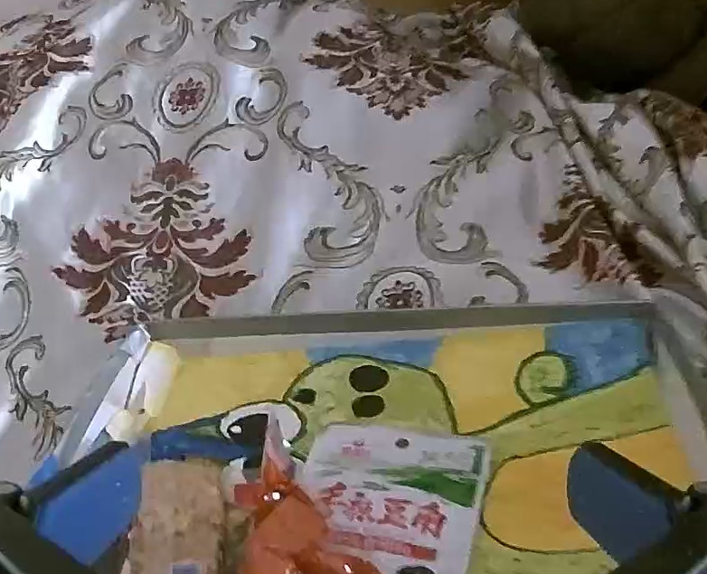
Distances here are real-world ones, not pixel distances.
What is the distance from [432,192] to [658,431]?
0.279 m

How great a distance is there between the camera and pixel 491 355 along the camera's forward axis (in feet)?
1.339

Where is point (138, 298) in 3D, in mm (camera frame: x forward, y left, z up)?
(481, 159, -9)

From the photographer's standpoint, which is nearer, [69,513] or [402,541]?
[69,513]

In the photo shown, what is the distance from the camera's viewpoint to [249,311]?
481mm

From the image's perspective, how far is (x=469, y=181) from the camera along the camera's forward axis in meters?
0.559

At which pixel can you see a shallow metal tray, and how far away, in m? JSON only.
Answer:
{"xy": [400, 324], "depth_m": 0.429}

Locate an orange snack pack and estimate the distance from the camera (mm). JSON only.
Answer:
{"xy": [302, 552], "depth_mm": 275}

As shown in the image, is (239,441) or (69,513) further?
(239,441)

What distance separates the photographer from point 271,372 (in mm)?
428

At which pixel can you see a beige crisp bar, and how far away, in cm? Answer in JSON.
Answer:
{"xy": [174, 527], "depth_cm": 30.2}

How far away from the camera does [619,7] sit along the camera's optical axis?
61.0 centimetres

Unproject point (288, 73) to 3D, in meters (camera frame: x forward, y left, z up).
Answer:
(0.606, 0.061, 0.200)

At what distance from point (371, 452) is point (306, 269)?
18.5 cm

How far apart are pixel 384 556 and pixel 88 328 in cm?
27.8

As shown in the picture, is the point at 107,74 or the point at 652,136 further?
the point at 107,74

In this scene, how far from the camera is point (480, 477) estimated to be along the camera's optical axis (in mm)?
332

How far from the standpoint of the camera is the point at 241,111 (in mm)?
583

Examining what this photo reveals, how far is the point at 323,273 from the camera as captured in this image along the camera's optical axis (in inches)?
19.74

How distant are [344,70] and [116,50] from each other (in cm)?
23.1
